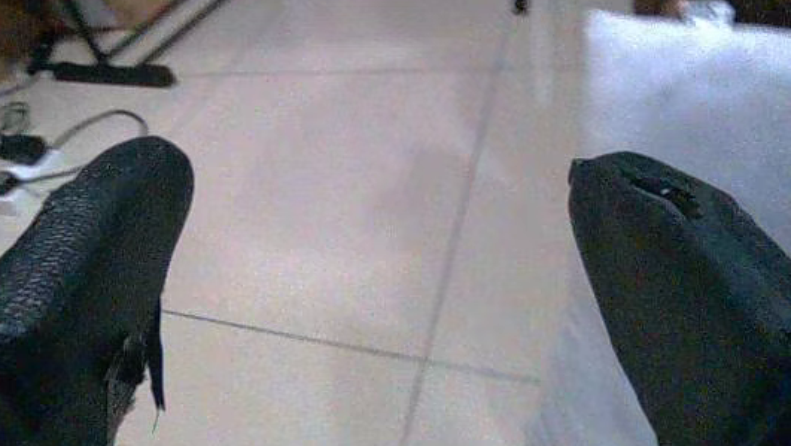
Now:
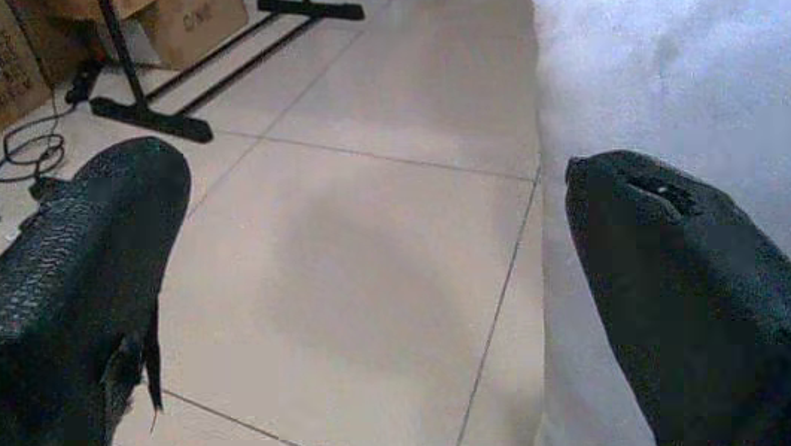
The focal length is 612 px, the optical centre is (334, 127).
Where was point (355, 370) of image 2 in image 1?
[335, 262]
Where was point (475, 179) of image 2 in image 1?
[439, 78]
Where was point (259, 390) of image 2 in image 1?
[243, 293]
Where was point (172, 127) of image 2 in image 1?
[135, 78]
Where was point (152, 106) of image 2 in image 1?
[113, 63]
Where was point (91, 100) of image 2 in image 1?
[51, 67]
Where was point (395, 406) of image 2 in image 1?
[377, 287]
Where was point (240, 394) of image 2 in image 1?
[224, 300]
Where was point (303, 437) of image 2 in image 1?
[289, 328]
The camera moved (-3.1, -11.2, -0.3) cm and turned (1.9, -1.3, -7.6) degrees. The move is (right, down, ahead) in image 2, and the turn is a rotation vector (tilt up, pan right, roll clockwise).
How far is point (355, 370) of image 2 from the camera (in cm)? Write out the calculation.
In image 1: (335, 262)
Lens distortion: small
Without the rotation = (335, 262) rotated by (-1.9, 1.3, 7.6) degrees = (330, 283)
Shift in y = 283 - 370 = -87 px
Pixels from centre = 283 - 127 = 156 px
Depth = (focal length * move down - pixels from centre * move ahead) / shift = (612 * (-11.2) - 156 * (-0.3)) / (-87) = (-6854.4 - (-46.8)) / (-87) = -6807.6 / (-87) = 78.2 cm
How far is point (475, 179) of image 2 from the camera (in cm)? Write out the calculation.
In image 1: (439, 78)
Lens distortion: small
Without the rotation = (439, 78) rotated by (-1.9, 1.3, 7.6) degrees = (457, 113)
Shift in y = 113 - 179 = -66 px
Pixels from centre = 113 - 127 = -14 px
Depth = (focal length * move down - pixels from centre * move ahead) / shift = (612 * (-11.2) - (-14) * (-0.3)) / (-66) = (-6854.4 - 4.2) / (-66) = -6858.6 / (-66) = 103.9 cm
